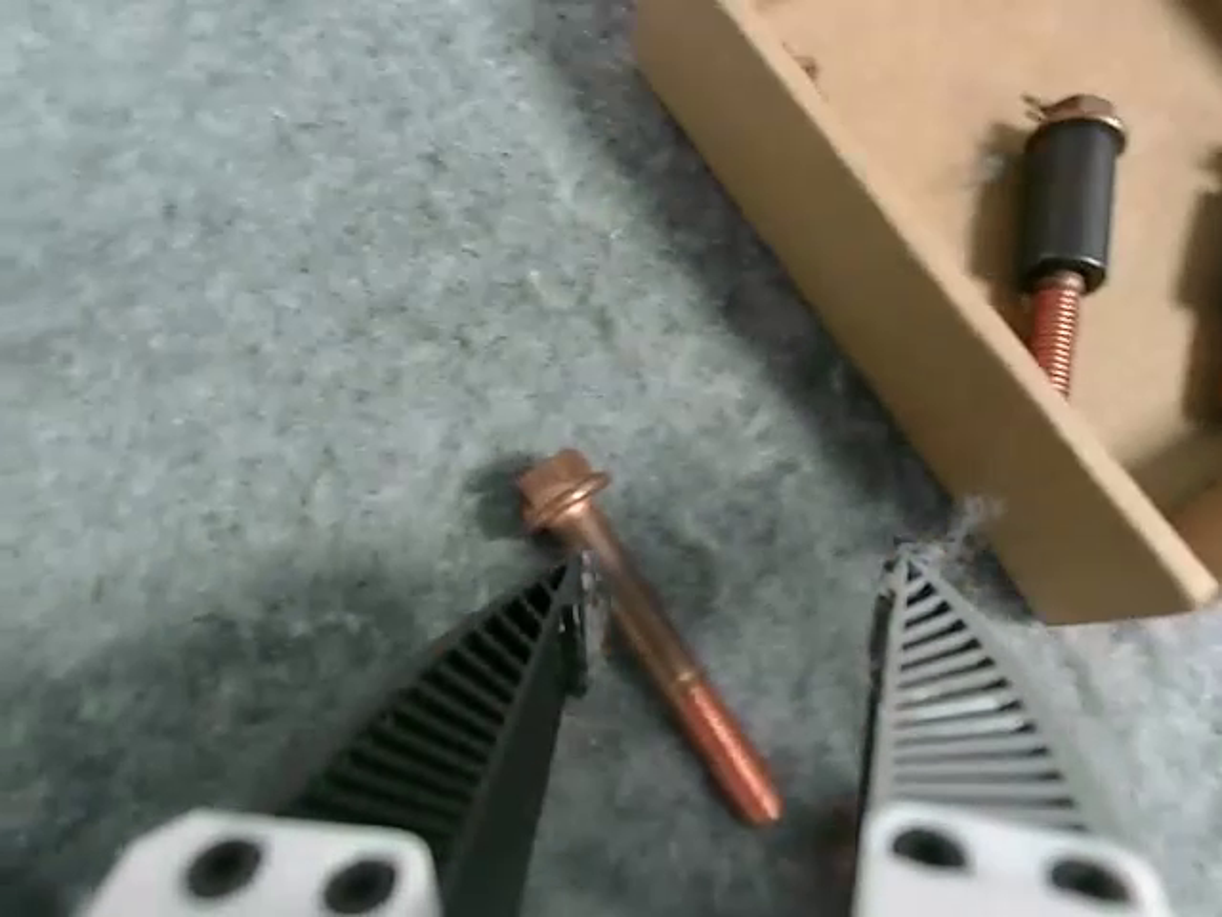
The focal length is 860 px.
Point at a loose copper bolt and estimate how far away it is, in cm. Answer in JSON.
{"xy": [642, 621], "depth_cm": 15.2}
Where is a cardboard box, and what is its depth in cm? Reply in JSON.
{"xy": [898, 323], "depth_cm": 15.7}
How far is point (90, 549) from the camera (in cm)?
14.5
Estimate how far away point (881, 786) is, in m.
0.079
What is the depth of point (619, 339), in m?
0.172
